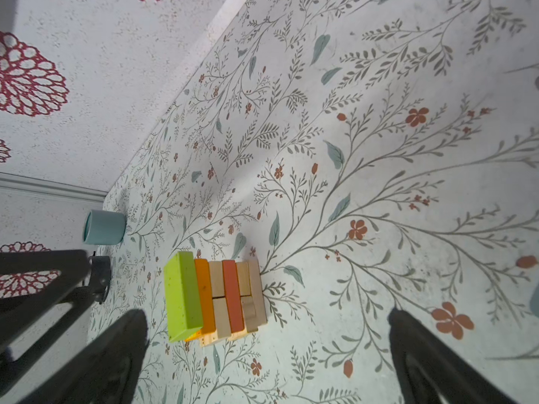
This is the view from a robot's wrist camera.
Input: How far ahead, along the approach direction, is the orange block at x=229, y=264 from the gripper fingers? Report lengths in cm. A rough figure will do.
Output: 12
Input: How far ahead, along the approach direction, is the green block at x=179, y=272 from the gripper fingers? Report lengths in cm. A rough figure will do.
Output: 10
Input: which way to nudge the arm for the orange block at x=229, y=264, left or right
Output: left
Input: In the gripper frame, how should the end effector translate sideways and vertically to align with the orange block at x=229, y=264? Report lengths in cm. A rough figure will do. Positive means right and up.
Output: (-4, -9)
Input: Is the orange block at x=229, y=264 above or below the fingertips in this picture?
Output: above
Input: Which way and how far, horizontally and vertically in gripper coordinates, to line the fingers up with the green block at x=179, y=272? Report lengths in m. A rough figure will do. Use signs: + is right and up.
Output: (-0.07, -0.07)
